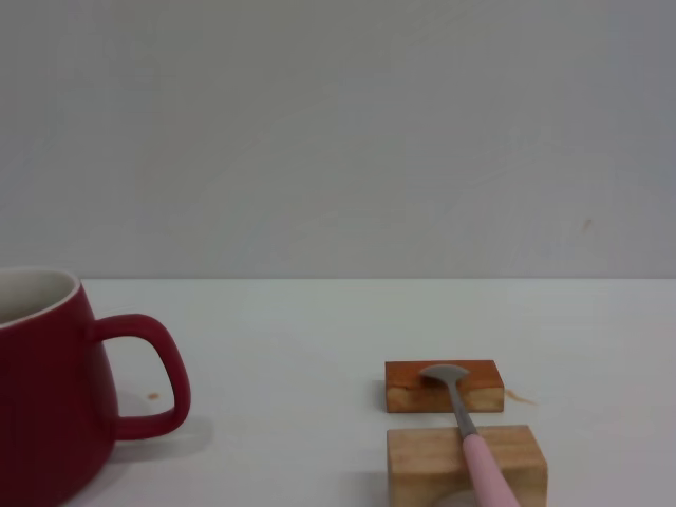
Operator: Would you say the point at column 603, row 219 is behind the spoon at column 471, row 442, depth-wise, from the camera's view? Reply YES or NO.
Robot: YES
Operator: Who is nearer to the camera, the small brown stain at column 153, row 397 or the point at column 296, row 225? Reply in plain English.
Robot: Closer: the small brown stain at column 153, row 397
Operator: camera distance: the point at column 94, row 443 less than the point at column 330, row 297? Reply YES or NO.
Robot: YES
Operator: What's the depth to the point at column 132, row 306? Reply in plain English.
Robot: Approximately 48.5 centimetres.
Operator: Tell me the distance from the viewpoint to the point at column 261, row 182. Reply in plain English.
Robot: Close to 49.6 centimetres.
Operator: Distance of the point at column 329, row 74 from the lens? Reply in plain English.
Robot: I'd say 45.9 centimetres.
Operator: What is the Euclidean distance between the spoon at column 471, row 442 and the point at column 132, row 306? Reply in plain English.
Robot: About 31.7 centimetres, straight-line.
